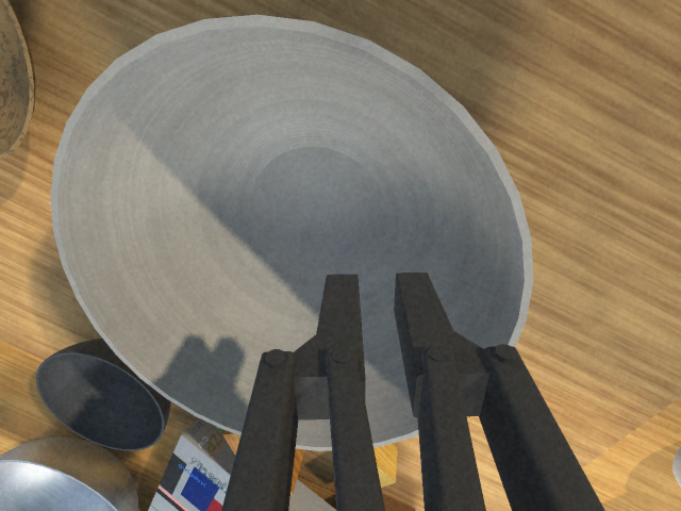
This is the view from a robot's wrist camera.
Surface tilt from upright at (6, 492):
19 degrees
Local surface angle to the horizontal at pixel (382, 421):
82 degrees
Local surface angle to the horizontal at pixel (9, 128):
42 degrees
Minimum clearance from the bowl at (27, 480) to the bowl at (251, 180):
20.6 cm
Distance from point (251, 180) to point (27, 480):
40.9 cm
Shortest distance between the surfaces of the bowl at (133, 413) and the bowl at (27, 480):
5.2 cm
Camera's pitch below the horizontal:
60 degrees
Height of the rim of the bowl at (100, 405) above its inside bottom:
3.9 cm
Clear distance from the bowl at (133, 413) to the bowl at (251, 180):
6.6 cm
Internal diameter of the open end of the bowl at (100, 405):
9.3 cm
